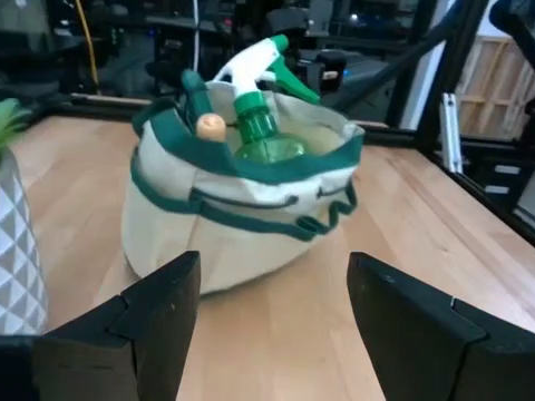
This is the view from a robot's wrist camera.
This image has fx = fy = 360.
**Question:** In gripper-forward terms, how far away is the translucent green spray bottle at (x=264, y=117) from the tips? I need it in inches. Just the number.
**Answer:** 9.3

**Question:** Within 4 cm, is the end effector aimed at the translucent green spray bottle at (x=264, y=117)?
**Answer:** Yes.

